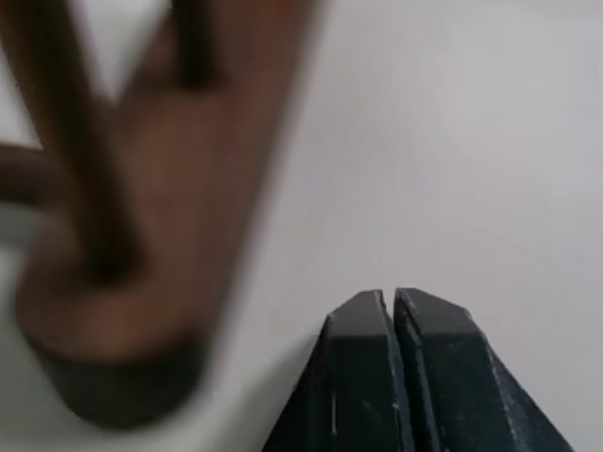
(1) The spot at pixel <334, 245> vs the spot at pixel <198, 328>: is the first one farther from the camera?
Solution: Yes
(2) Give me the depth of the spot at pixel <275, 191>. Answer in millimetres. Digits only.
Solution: 122
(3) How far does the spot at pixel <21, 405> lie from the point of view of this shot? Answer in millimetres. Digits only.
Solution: 93
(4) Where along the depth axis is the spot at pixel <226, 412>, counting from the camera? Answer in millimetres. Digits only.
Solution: 95
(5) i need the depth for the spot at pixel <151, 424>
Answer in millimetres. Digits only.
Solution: 93
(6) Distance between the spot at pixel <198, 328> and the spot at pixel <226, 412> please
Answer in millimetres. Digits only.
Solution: 18
